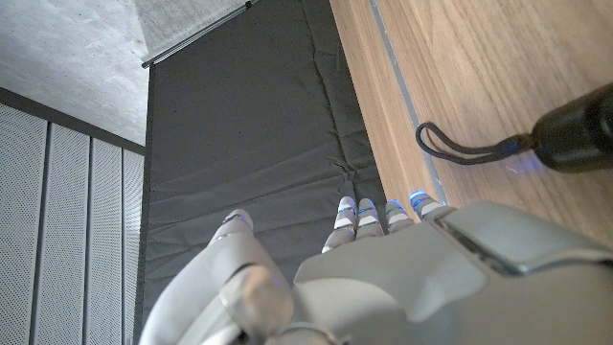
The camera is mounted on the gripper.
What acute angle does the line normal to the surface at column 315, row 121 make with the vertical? ~81 deg.
